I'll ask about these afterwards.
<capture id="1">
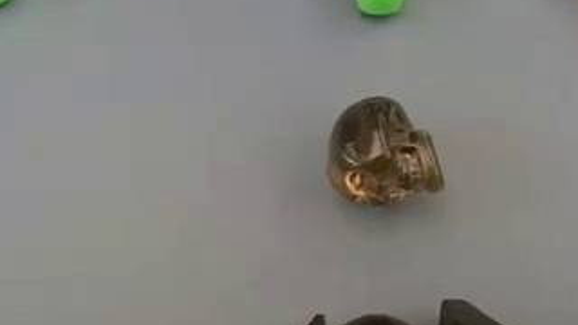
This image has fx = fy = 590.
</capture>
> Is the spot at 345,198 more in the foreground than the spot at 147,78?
Yes
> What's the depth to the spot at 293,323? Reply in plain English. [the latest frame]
4.4 inches, roughly.
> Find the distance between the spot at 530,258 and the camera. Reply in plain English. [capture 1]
4.5 inches, roughly.
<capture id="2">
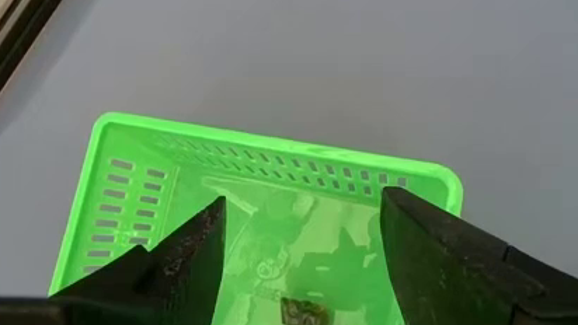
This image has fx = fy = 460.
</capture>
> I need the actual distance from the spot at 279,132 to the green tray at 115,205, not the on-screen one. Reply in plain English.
My estimate is 3.5 inches.
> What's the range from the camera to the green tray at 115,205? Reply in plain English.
Roughly 8.2 inches from the viewpoint.
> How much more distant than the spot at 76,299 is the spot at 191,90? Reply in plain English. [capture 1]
It's 0.9 inches deeper.
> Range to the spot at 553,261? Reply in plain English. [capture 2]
7.9 inches.
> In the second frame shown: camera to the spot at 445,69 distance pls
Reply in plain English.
Approximately 8.8 inches.
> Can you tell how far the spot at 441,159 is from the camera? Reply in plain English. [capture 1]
Roughly 5.0 inches from the viewpoint.
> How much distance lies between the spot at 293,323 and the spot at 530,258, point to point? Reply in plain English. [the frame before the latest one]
Somewhere around 1.9 inches.
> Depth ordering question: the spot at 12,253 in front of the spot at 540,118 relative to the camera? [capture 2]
No
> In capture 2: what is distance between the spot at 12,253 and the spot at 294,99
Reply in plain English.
Roughly 7.6 inches in a straight line.
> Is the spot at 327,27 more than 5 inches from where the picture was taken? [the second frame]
Yes
